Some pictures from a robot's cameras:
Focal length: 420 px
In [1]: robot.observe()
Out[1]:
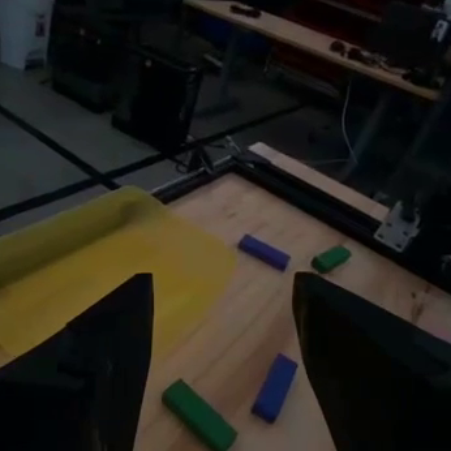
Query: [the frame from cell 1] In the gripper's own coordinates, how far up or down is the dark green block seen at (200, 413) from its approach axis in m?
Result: down by 0.249
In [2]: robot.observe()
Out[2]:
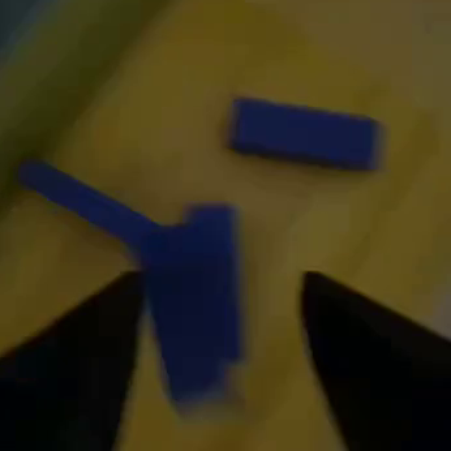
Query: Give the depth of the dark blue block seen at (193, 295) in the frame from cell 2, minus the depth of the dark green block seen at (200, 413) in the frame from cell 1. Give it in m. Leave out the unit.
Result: -0.199
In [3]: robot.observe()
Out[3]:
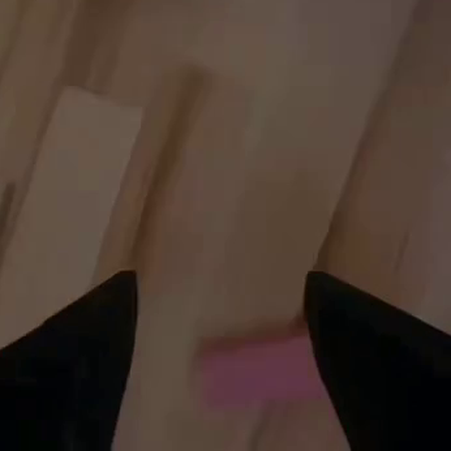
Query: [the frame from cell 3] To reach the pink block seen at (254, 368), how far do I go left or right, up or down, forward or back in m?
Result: right by 0.022, down by 0.076, forward by 0.063
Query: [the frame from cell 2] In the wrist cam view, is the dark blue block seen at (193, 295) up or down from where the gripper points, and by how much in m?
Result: down by 0.043
